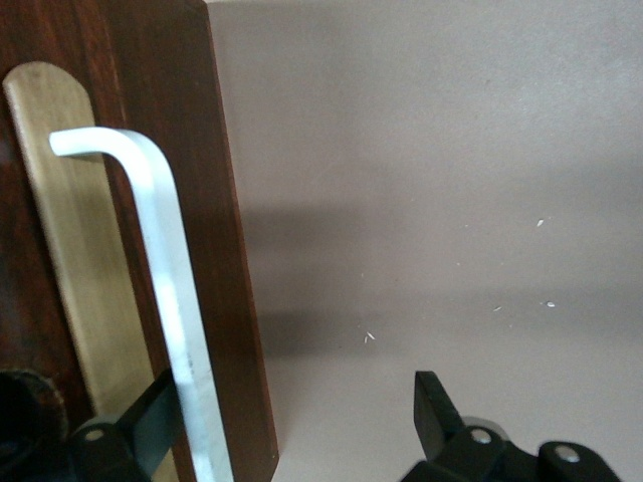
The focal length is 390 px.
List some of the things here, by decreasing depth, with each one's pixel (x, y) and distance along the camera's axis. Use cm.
1. dark brown wooden door: [148, 67]; 18.2 cm
2. white metal handle: [149, 173]; 11.7 cm

